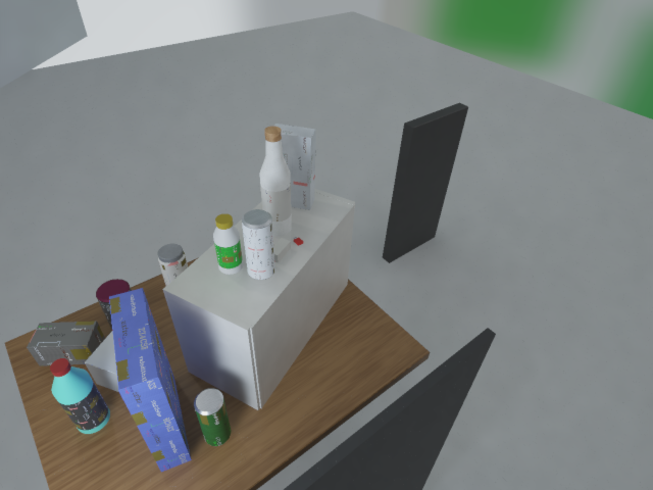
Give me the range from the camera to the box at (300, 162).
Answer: 36.8in
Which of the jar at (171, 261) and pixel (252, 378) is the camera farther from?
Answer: The jar at (171, 261)
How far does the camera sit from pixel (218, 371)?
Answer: 35.9in
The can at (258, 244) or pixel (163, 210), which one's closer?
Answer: The can at (258, 244)
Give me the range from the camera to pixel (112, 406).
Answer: 36.6in
